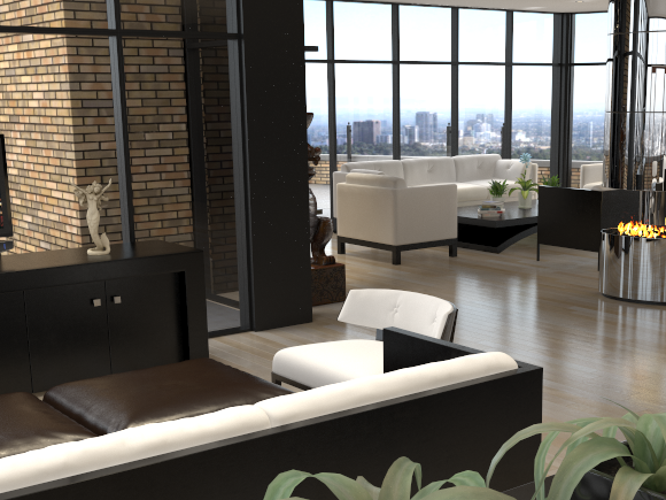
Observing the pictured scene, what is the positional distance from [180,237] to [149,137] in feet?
2.27

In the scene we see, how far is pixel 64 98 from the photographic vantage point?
6.38 m

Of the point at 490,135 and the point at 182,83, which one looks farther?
the point at 490,135

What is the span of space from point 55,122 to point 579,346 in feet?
11.8

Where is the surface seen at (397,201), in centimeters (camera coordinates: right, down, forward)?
(63, -46, 987)

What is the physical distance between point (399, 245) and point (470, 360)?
6.73m

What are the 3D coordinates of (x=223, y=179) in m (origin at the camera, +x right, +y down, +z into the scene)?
(-0.75, -0.48, 7.07)

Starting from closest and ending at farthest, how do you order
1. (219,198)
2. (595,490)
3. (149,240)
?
(595,490)
(149,240)
(219,198)

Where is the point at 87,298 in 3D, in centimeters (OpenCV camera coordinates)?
(-139, 28, 585)

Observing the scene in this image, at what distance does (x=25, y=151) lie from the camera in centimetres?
628

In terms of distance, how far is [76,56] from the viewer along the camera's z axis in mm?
6400

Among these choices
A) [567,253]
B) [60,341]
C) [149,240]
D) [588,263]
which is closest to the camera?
[60,341]

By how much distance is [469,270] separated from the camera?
9.57 meters

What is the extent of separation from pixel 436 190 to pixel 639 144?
2761 mm

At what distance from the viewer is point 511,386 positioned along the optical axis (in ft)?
10.6

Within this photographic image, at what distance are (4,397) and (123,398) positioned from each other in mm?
491

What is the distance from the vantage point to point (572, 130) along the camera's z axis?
14584 mm

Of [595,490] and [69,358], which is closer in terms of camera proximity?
[595,490]

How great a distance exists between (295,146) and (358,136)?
5.42 metres

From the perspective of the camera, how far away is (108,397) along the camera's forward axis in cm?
407

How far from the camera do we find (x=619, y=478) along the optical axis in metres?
1.07

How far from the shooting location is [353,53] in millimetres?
12417

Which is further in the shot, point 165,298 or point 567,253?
point 567,253
